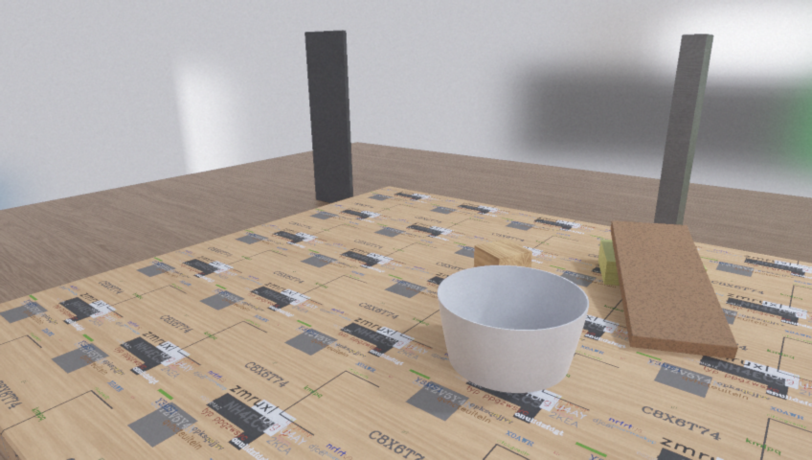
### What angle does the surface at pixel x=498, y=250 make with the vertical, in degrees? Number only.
90

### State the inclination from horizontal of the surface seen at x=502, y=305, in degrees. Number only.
79

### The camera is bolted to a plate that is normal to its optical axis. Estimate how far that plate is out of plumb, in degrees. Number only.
19

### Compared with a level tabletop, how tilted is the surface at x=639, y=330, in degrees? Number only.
12

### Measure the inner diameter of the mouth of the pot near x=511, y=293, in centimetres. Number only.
12.8

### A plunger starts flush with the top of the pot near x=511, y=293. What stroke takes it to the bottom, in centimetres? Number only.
6.2

